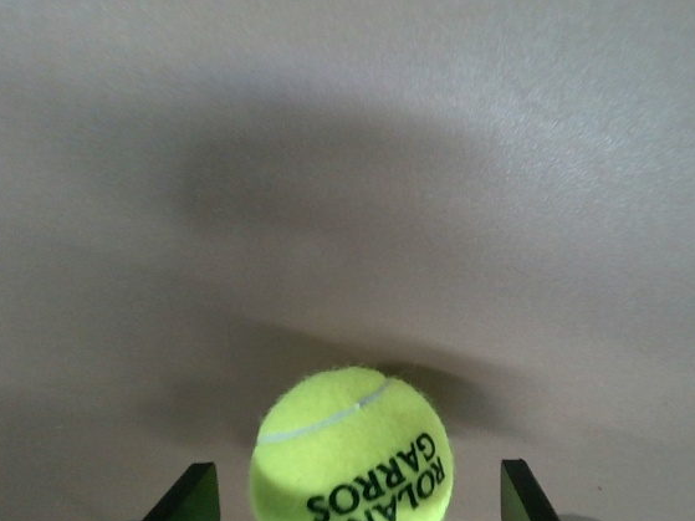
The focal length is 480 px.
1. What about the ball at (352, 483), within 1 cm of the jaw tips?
no
